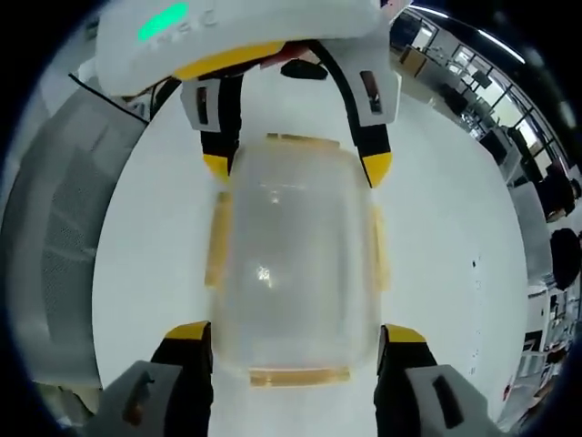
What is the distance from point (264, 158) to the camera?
0.205 meters

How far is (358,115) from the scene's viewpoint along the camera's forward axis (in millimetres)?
84

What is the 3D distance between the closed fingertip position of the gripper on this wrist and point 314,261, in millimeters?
57

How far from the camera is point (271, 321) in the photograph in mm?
157

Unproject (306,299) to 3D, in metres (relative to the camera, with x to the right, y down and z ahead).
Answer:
(0.013, 0.061, 0.166)

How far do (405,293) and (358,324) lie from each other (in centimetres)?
7.4

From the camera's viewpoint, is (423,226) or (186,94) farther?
(423,226)

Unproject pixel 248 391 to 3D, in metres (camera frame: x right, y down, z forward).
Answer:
(-0.043, 0.156, 0.137)

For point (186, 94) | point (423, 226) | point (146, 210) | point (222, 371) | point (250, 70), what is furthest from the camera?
point (250, 70)

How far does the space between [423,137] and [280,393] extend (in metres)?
0.504

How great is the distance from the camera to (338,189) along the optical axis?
0.204 m

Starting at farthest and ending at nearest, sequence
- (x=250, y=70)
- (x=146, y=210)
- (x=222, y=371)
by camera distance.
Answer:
(x=250, y=70) → (x=146, y=210) → (x=222, y=371)

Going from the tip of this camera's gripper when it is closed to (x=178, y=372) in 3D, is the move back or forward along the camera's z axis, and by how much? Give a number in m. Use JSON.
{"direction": "back", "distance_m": 0.078}

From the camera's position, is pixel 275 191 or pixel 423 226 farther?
pixel 423 226

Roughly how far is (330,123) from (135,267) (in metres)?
0.334

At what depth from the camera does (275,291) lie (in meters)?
0.165

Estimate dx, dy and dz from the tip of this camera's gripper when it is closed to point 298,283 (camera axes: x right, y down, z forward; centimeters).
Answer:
(-0.5, -0.9, 4.1)

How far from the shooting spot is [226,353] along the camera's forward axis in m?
0.143

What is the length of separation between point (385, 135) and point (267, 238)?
0.132m

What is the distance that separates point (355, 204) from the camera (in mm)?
202

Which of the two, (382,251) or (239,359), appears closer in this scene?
(239,359)

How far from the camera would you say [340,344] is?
0.158 m

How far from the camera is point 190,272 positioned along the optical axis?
169 millimetres

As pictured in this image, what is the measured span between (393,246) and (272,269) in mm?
146

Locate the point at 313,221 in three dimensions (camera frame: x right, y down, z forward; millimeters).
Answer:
(21, -10, 188)

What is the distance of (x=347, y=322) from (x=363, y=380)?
7.8cm

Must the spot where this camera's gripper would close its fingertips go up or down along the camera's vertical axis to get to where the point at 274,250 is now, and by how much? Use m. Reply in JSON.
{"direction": "up", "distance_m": 0.038}
